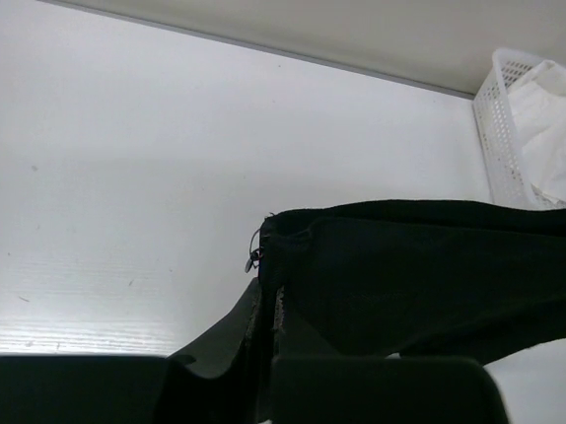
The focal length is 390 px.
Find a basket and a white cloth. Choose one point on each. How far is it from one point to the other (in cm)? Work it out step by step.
Basket: pixel (511, 189), depth ~ 71.6 cm
White cloth: pixel (555, 104), depth ~ 75.6 cm
Offset across the image ~ 20.8 cm
Depth offset = 75.6 - 71.6 = 4.0 cm
Total distance = sqrt(offset across the image**2 + depth offset**2) = sqrt(20.8**2 + 4.0**2) = 21.2 cm
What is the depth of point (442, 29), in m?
0.668
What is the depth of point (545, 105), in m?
0.759
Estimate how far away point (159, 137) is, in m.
0.560
